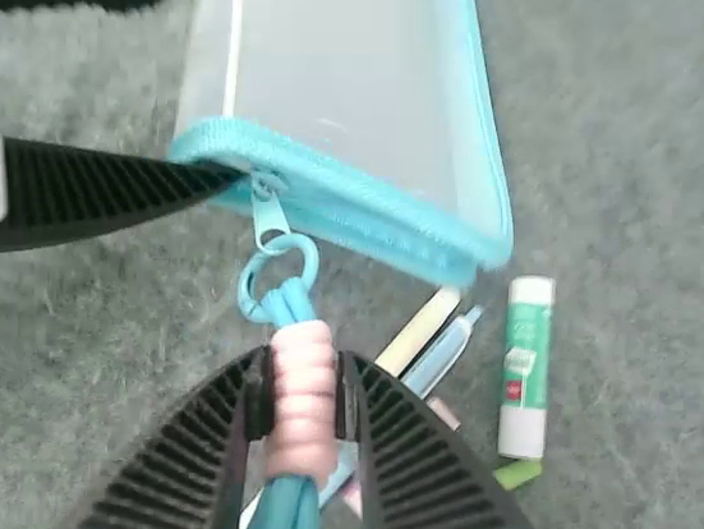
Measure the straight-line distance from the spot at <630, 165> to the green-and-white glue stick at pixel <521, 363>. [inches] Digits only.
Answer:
5.2
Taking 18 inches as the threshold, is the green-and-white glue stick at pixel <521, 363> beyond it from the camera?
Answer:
no
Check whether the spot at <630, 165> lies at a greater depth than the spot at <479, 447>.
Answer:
yes
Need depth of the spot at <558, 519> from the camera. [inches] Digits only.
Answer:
10.5
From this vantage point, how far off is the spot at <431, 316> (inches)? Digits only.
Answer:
10.6
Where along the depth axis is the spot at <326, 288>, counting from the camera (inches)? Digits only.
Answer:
10.6
